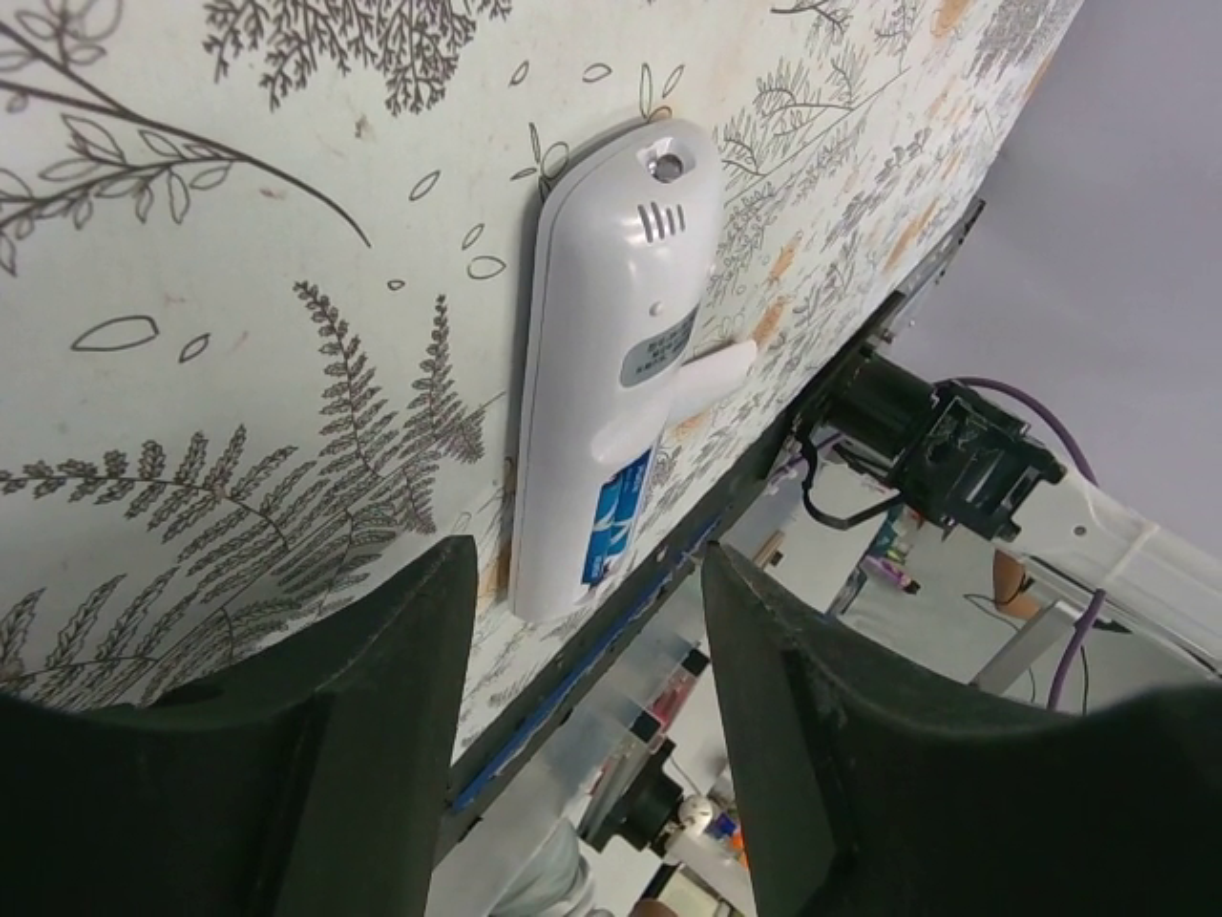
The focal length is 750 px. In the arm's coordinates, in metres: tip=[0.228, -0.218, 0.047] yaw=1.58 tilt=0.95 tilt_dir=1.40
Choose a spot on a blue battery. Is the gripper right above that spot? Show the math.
Blue battery: at (608, 497)
Going straight down, the gripper lands at: (466, 472)
Gap right in the image ≈ 0.024 m
Gap up in the image ≈ -0.023 m
Image right, in the arm's axes = (cos(yaw), sin(yaw)) = (cos(1.58), sin(1.58)) = (-0.009, 1.000)
Image up, in the arm's axes = (-sin(yaw), cos(yaw)) = (-1.000, -0.009)
Move = gap right × image right + gap up × image up = 0.024 × (-0.009, 1.000) + (-0.023) × (-1.000, -0.009) = (0.023, 0.024) m
Target = tip + move = (0.228, -0.218) + (0.023, 0.024) = (0.251, -0.194) m
Length of the move = √(0.023² + 0.024²) = 0.033 m
Lined up (within 0.02 m)? 0.033 ≥ 0.02, so no
